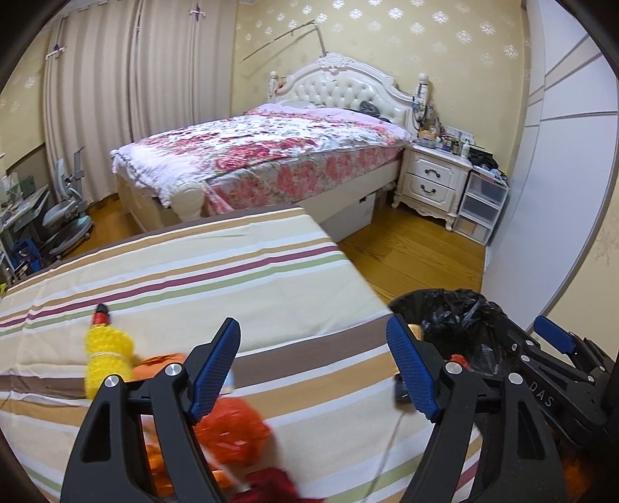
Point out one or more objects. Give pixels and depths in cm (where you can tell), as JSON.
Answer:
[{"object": "swivel chair", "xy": [67, 209]}, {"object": "tufted white headboard", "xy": [341, 87], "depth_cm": 185.4}, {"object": "bed", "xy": [263, 154], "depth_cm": 72.7}, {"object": "carved white nightstand", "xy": [433, 178], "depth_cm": 150.5}, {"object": "wallpaper", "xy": [425, 35]}]

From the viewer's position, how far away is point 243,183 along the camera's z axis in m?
0.66

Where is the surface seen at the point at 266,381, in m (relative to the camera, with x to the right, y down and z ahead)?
(-0.037, 0.098, 0.172)

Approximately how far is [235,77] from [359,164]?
2.65 metres

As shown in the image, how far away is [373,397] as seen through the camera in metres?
0.16

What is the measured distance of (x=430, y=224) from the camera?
1672 mm

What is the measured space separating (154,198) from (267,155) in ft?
1.35

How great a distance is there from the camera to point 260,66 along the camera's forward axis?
2283 millimetres

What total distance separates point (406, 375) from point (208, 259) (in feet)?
0.89

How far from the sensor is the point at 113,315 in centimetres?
20.1

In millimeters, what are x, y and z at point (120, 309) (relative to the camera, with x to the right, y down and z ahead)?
(-229, 59, 209)

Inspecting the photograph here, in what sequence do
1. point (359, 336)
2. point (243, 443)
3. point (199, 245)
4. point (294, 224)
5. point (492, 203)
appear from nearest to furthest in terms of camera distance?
point (243, 443) → point (359, 336) → point (199, 245) → point (294, 224) → point (492, 203)

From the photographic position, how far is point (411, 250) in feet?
4.59

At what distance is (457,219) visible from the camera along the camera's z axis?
1.57m

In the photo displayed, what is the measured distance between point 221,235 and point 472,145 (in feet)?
6.58

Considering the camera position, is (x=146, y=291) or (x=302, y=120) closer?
(x=146, y=291)

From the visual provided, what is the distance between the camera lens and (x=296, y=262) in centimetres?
28.7

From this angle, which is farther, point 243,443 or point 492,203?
point 492,203
